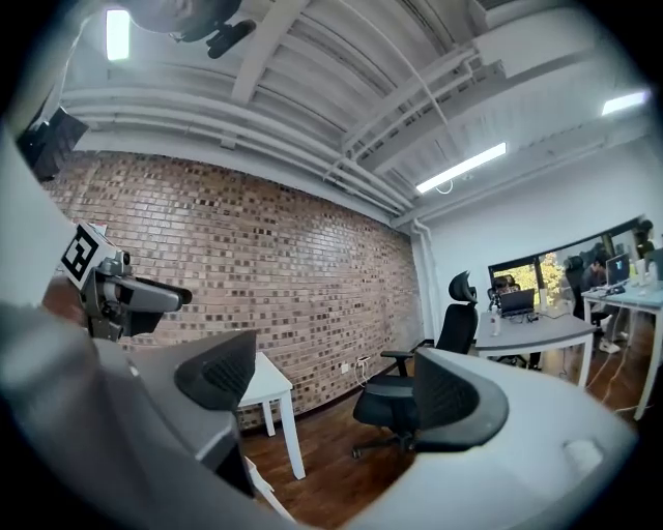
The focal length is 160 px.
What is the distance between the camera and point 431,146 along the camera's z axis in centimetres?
164.7

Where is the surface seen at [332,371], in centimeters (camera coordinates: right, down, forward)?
(-0.9, 113.3, 139.4)

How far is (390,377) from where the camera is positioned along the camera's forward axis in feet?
3.17

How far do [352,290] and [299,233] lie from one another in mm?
893

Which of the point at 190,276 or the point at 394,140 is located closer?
the point at 190,276

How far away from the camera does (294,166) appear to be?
169.3 centimetres

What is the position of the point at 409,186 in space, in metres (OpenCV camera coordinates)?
(1.374, -1.308, 2.493)

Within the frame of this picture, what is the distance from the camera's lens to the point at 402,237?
3011 millimetres

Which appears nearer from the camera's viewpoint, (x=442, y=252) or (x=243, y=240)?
(x=243, y=240)

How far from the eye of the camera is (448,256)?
258.3cm

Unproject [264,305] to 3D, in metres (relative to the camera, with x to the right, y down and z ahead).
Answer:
(-0.554, 0.375, 1.187)

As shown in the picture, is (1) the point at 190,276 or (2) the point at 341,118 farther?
(2) the point at 341,118

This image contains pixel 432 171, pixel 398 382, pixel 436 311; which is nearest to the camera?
pixel 398 382

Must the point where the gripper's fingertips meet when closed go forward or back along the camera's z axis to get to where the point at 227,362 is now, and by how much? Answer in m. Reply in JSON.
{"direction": "back", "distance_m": 0.051}

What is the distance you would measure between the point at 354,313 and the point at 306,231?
107.9 cm

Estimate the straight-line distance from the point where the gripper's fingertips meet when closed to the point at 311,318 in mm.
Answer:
1417

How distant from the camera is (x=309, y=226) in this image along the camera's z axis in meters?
1.65

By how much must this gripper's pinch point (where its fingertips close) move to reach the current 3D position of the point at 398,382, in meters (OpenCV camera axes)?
(0.464, 0.806, 0.775)

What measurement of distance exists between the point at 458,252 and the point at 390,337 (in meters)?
2.00

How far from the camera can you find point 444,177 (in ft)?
4.84

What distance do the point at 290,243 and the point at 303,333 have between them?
0.85 metres

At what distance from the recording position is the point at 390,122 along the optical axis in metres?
1.38

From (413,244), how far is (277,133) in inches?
123.86

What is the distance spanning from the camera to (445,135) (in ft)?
4.67

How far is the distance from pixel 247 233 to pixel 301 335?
1.02m

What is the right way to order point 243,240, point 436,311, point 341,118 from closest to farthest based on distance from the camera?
1. point 243,240
2. point 341,118
3. point 436,311

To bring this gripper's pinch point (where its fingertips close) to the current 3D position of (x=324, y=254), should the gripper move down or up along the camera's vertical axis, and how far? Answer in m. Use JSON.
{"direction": "up", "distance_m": 0.115}
